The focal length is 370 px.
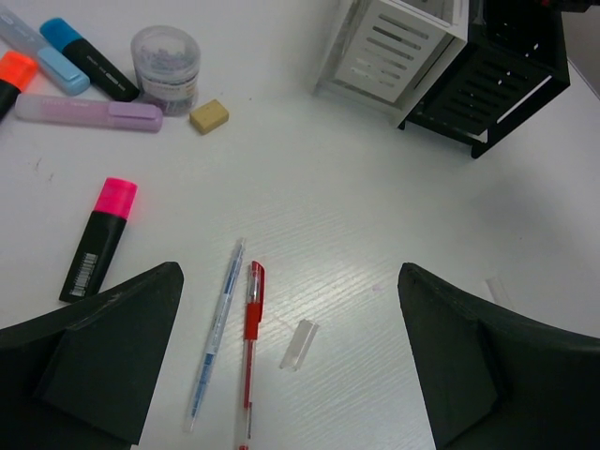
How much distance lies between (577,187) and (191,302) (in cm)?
50.1

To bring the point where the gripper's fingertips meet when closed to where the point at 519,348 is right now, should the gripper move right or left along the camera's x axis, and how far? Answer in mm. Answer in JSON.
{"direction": "right", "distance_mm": 46}

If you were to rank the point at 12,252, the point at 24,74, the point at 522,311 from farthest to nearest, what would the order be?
the point at 522,311 → the point at 24,74 → the point at 12,252

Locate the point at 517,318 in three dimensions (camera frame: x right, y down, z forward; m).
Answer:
(0.053, 0.022, 0.089)

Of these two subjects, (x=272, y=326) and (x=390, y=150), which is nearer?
(x=272, y=326)

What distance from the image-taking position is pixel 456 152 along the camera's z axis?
0.443 meters

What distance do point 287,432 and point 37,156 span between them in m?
0.309

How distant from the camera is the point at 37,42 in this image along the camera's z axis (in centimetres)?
33.9

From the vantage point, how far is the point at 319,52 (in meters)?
0.445

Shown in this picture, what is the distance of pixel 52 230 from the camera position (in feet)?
0.954

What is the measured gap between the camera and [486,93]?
371 millimetres

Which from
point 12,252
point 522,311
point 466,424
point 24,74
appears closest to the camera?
point 466,424

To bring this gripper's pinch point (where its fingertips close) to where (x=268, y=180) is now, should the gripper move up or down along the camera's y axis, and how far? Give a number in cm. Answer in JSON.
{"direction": "up", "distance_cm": 6.4}

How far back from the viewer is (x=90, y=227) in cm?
28.6

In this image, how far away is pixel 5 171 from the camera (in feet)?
0.979

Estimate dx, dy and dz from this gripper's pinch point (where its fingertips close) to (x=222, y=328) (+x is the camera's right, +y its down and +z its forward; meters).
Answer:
(-0.059, 0.063, 0.145)

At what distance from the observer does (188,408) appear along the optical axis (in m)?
0.269

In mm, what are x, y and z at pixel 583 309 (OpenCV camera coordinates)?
(312, 89, 402)

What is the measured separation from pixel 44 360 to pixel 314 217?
29.4 cm

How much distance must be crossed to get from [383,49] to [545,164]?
28.5 cm

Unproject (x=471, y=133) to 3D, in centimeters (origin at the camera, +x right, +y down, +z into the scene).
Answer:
(19.9, -11.3, 42.9)

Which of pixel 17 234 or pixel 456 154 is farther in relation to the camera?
pixel 456 154

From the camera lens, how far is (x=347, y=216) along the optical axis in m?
0.368

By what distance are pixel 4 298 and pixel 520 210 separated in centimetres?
51.3

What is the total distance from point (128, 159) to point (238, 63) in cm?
16.8

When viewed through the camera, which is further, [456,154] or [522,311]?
[456,154]

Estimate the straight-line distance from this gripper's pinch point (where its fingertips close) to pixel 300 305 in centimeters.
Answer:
17.8
